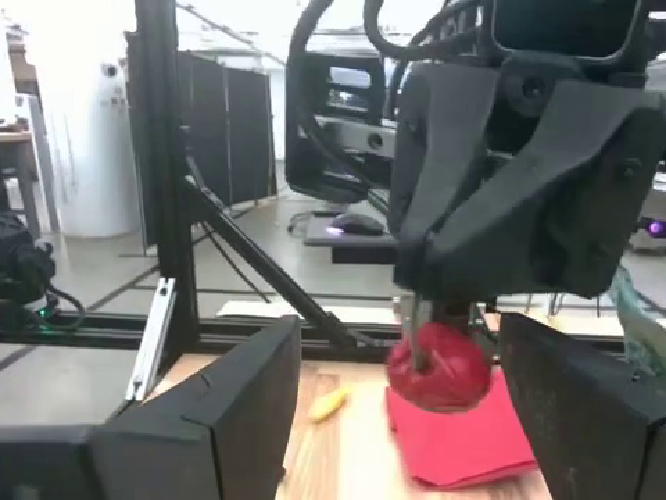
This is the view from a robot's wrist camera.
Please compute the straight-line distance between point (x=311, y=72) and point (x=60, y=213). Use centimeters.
444.2 cm
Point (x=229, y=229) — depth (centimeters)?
58.4 cm
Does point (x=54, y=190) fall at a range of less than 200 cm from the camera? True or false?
false
